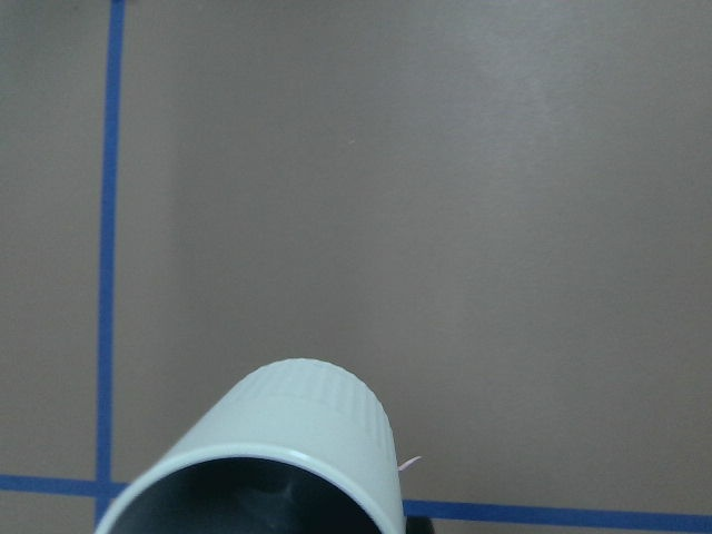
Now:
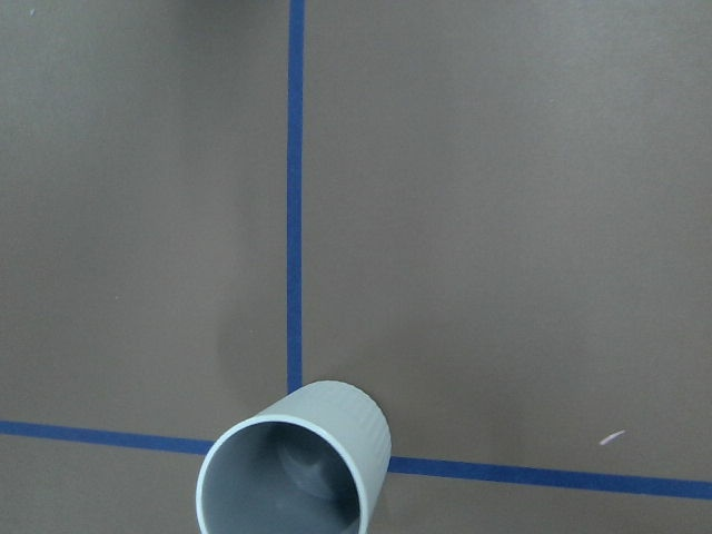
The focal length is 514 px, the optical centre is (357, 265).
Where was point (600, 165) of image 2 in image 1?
[395, 203]
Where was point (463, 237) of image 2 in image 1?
[270, 268]
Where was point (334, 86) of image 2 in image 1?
[152, 117]
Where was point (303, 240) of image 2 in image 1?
[115, 268]
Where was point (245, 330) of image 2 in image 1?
[54, 359]
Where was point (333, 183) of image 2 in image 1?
[147, 211]
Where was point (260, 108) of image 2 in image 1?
[78, 135]
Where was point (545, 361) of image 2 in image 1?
hidden
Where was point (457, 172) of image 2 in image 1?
[266, 206]
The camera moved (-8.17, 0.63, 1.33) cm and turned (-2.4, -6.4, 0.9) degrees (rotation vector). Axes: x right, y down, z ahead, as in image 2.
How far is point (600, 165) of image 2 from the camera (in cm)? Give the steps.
Same point in image 1: (395, 203)
Lens distortion: small
Without the rotation = (395, 203) rotated by (2.4, 6.4, -0.9) degrees = (453, 179)
Parallax in x = 453 - 600 = -147 px
Pixels from centre = 453 - 357 = 96 px
Depth = (focal length · move right - pixels from centre · move ahead) / parallax = (514 · (-8.17) - 96 · 1.33) / (-147) = (-4199.38 - 127.68) / (-147) = -4327.06 / (-147) = 29.4 cm
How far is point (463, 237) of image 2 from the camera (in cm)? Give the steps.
Same point in image 1: (270, 268)
Lens distortion: small
Without the rotation = (270, 268) rotated by (2.4, 6.4, -0.9) degrees = (328, 247)
Parallax in x = 328 - 463 = -135 px
Pixels from centre = 328 - 357 = -29 px
Depth = (focal length · move right - pixels from centre · move ahead) / parallax = (514 · (-8.17) - (-29) · 1.33) / (-135) = (-4199.38 - (-38.57)) / (-135) = -4160.81 / (-135) = 30.8 cm
